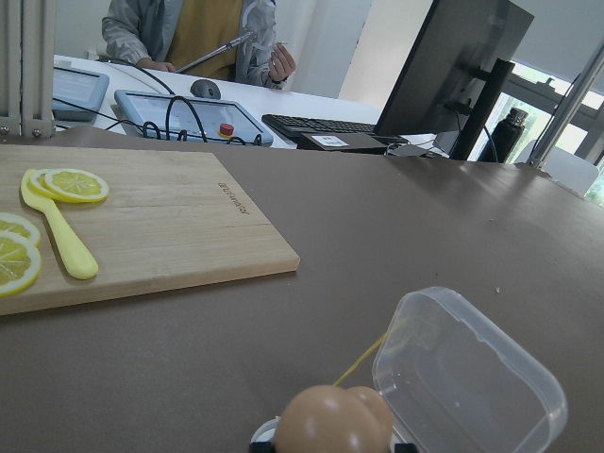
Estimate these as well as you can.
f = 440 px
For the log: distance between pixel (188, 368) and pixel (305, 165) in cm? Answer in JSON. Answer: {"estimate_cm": 45}
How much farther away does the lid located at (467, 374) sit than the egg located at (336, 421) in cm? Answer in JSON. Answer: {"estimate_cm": 14}
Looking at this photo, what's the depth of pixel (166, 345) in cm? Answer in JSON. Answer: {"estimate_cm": 33}
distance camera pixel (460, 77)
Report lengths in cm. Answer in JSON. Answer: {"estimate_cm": 99}
